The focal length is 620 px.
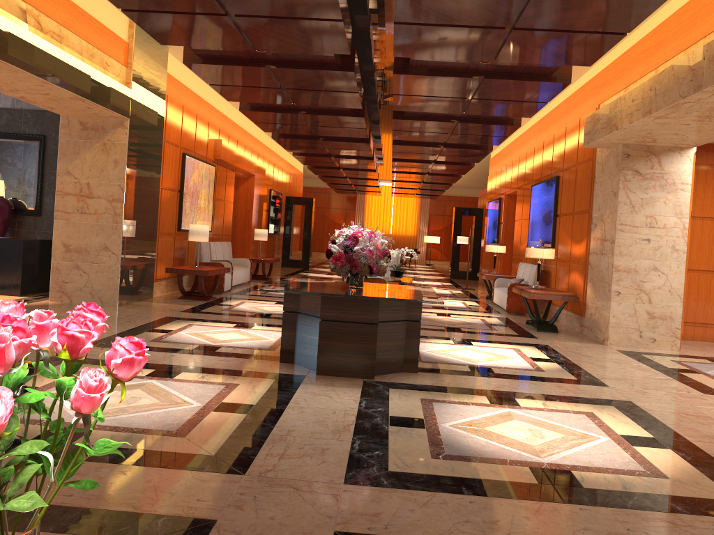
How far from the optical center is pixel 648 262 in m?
8.28

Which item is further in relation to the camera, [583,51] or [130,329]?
[130,329]

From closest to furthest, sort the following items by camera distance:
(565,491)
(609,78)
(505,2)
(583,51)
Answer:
(565,491) → (505,2) → (583,51) → (609,78)

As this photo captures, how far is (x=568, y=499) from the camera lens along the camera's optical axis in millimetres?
3116

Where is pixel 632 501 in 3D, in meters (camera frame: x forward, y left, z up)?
(3.14, -1.40, -1.32)

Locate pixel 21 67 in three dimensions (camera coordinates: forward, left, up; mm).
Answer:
(6345, 3441, 1798)

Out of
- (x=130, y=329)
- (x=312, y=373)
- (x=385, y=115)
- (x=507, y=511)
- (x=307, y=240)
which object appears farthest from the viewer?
(x=307, y=240)

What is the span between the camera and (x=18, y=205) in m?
10.1

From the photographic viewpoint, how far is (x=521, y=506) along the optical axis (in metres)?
2.99

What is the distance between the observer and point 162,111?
10.2 m

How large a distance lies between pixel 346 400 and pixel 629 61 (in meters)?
6.20

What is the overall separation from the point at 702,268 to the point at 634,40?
364cm

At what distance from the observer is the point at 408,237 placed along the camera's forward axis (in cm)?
3288

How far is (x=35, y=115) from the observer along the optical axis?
10128 mm

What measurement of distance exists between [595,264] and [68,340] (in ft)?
29.7

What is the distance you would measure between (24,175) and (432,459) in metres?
9.11

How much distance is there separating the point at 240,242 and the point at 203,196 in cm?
428

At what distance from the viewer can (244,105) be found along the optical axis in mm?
10639

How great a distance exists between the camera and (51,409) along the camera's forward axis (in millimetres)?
934

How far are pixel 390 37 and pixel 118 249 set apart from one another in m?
5.01

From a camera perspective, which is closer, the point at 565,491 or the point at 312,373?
the point at 565,491

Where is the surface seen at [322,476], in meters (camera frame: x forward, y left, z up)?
(3.19, 0.18, -1.21)

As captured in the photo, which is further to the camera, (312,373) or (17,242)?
(17,242)
